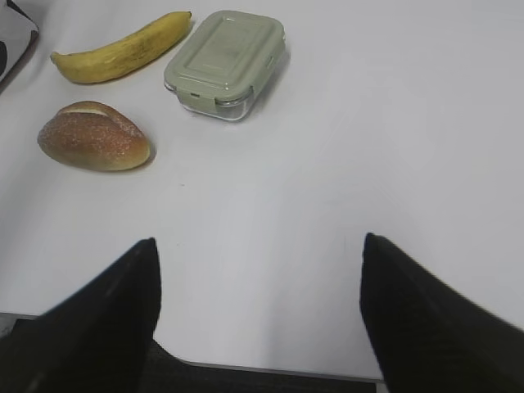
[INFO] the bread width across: 6.8 cm
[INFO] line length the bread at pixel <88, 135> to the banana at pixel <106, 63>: 14.6 cm
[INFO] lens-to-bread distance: 38.7 cm
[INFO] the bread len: 10.4 cm
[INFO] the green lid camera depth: 43.6 cm
